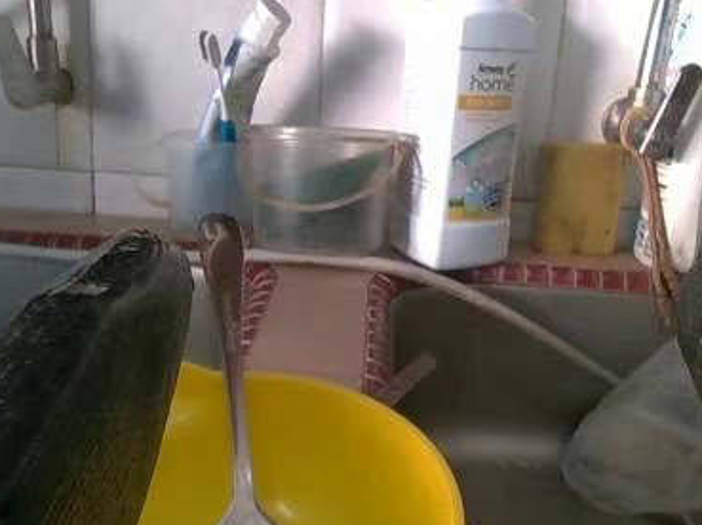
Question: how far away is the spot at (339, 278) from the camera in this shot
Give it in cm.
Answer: 52.8

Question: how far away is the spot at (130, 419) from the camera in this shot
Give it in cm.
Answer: 7.8

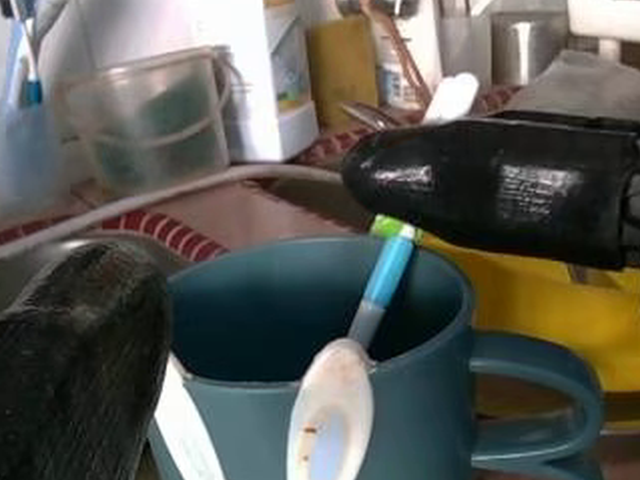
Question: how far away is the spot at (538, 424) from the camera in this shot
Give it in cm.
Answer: 19.3

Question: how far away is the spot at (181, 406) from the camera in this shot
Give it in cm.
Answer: 17.4

